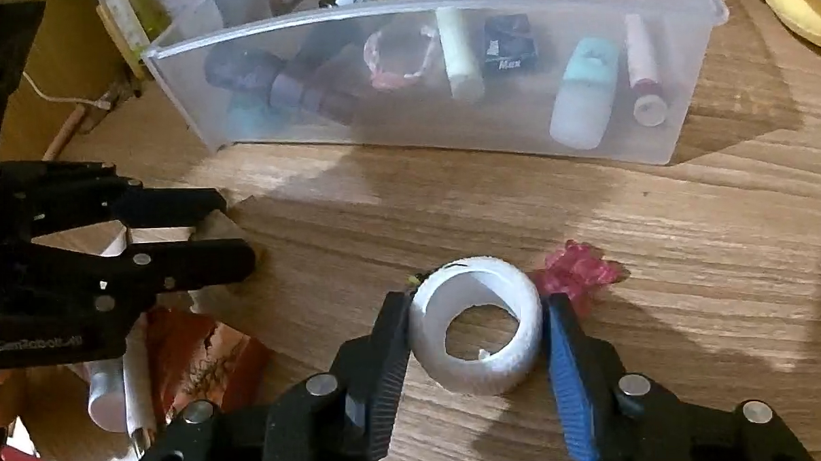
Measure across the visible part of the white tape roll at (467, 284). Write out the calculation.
Real size ~ 3.9 cm
Edges: (475, 256), (475, 394)
Size in pixels = 394 - 256 = 138 px
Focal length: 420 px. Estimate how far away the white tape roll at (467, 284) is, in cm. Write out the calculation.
Depth = focal length * real size / size in pixels = 420 * 3.9 / 138 = 11.9 cm
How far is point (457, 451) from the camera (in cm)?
11.0
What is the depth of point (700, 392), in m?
0.107
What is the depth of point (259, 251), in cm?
16.9
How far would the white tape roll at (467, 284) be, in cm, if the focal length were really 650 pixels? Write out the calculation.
Depth = focal length * real size / size in pixels = 650 * 3.9 / 138 = 18.4 cm
